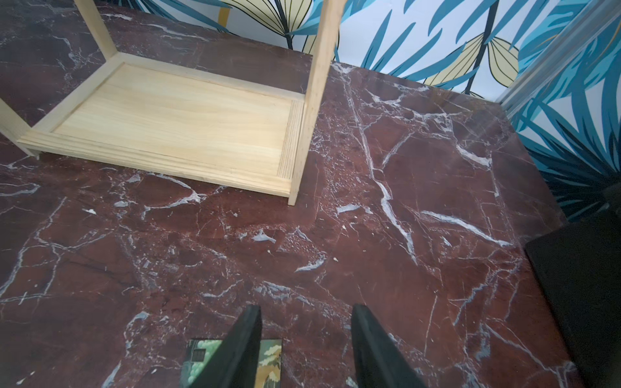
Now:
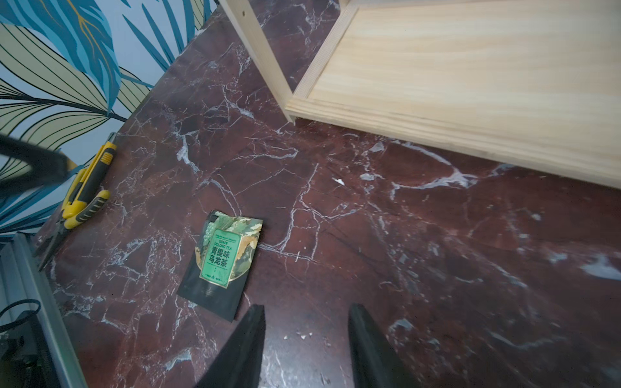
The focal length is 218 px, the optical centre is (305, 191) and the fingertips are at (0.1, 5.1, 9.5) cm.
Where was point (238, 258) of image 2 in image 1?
out of view
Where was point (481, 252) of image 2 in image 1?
[203, 243]
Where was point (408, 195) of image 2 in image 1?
[157, 214]
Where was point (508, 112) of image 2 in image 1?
[218, 153]
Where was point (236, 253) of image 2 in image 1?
out of view
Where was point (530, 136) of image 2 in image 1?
[227, 167]
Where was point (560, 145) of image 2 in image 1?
[239, 172]
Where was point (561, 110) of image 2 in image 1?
[242, 153]
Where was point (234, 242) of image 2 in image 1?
out of view
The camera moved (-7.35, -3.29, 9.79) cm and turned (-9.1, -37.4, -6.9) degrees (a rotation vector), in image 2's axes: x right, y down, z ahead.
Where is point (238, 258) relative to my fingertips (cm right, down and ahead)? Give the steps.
Match in image 1: out of view, so can't triangulate
Depth by eye ≈ 22.1 cm
Right of the camera ≈ -6.8 cm
Down from the camera ≈ 6.3 cm
Offset = (right, down, depth) - fingertips = (-6.8, 6.3, 22.1) - (0.1, 5.1, 9.5) = (-6.9, 1.2, 12.6) cm
Between the fingers? no
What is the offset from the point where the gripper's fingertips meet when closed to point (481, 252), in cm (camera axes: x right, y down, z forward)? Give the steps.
Match in image 1: (203, 243)
Lens distortion: small
Corrected for the turn = (203, 243) rotated by (9.1, 37.4, 6.9) degrees = (350, 201)
Shift in x = 350 - 481 = -131 px
Pixels from centre = 350 - 305 = 45 px
Depth = (focal length * move right - pixels from centre * move ahead) / shift = (218 * (-7.35) - 45 * 9.79) / (-131) = (-1602.3 - 440.55) / (-131) = -2042.85 / (-131) = 15.6 cm
Right of the camera ≈ 12.6 cm
Down from the camera ≈ 4.1 cm
Offset = (right, down, depth) - fingertips = (12.6, 4.1, 15.6) - (0.1, 5.1, 9.5) = (12.5, -1.0, 6.1) cm
Between the fingers? no
